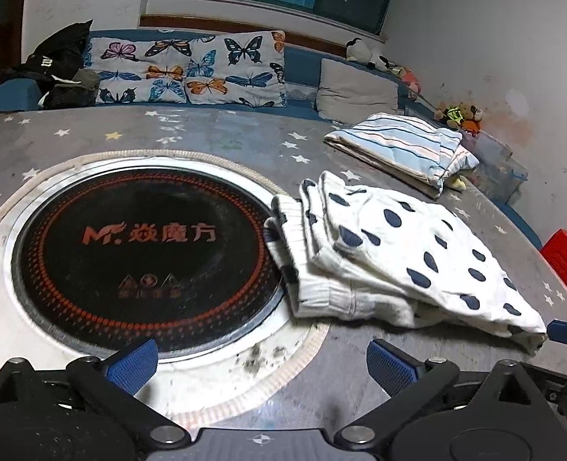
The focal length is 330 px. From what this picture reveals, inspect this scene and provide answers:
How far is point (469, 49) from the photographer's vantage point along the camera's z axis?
1834 mm

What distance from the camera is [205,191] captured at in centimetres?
33.0

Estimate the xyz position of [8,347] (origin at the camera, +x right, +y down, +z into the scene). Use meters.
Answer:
(-0.172, 0.069, 0.141)

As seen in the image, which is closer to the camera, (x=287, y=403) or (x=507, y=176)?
(x=287, y=403)

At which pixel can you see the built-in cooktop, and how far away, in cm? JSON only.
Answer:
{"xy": [147, 256], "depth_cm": 23.9}

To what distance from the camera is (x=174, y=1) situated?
6.336 feet

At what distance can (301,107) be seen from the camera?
6.516 ft

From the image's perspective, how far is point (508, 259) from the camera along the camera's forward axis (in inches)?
15.56

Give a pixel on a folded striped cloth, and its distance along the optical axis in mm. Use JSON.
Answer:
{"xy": [405, 147], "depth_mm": 495}

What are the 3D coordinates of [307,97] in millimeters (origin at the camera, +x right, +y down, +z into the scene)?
(163, -879, 2031)

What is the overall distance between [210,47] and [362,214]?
176.8cm

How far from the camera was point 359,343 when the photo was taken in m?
0.217

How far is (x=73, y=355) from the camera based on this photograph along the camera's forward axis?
157mm

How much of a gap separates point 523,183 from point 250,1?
234.4 centimetres

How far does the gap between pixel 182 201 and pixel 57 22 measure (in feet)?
6.779

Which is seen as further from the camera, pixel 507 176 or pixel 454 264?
pixel 507 176

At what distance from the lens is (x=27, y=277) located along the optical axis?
188mm

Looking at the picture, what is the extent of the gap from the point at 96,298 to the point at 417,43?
299.6cm

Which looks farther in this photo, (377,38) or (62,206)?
(377,38)
